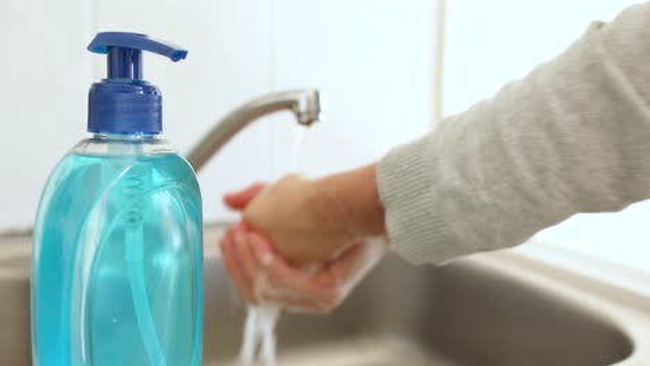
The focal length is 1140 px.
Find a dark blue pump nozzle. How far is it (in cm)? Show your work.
Pixel: (127, 85)
Opposite edges: (120, 133), (135, 33)
Apparent span = √((135 - 120)² + (133 - 33)²) = 101 px
Actual span ≈ 4.6 cm
Distance = focal length · actual span / apparent span = 1140 · 4.6 / 101 = 51.9 cm
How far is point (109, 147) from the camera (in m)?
0.537
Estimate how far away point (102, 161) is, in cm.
53.5
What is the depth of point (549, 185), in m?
0.611
